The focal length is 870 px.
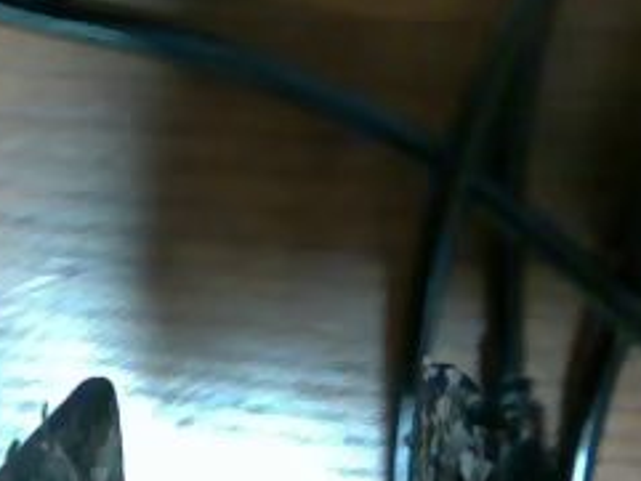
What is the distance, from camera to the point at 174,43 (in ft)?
0.36

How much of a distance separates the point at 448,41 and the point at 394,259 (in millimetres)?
30

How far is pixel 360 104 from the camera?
0.11 meters

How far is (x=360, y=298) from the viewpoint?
0.393ft

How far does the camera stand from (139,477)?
0.12 meters

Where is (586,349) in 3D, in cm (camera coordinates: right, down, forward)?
(3.6, 1.4, 12.2)

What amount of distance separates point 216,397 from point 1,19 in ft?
0.20

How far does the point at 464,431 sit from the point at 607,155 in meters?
0.05

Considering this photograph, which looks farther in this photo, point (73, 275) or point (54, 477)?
point (73, 275)

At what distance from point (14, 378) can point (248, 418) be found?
0.03 meters

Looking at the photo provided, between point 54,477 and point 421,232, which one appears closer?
point 54,477

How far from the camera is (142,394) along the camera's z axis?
122 mm

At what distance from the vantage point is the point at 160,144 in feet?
0.38

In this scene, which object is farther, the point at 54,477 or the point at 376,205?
the point at 376,205

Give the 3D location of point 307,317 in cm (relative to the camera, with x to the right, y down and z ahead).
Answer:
(-0.2, 1.0, 12.0)

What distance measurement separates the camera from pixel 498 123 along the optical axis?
0.370ft

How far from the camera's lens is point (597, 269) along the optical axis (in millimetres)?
114

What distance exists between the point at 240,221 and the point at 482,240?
32 mm

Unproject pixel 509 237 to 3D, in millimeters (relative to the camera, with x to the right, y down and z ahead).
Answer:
(24, -1, 116)

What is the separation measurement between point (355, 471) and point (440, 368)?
0.063ft

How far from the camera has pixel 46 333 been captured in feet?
0.39
